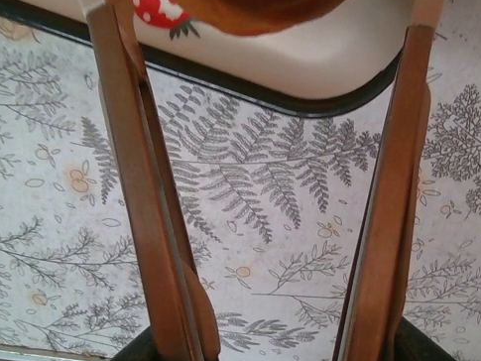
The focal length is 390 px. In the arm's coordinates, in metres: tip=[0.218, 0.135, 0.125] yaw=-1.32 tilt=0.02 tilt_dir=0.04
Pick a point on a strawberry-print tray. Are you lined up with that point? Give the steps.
Strawberry-print tray: pixel (331, 57)
Where the gripper would land: (274, 161)
Offset right in the image ≈ 0.026 m
Offset up in the image ≈ 0.053 m
Image right, in the arm's axes = (cos(yaw), sin(yaw)) = (cos(-1.32), sin(-1.32)) = (0.248, -0.969)
Image up, in the arm's axes = (-sin(yaw), cos(yaw)) = (0.969, 0.248)
Move = offset right × image right + offset up × image up = 0.026 × (0.248, -0.969) + 0.053 × (0.969, 0.248) = (0.058, -0.012) m
Goal = tip + move = (0.218, 0.135) + (0.058, -0.012) = (0.276, 0.123) m
Distance to move = √(0.058² + (-0.012)²) = 0.059 m
Lined up (within 0.02 m)? 0.059 ≥ 0.02, so no
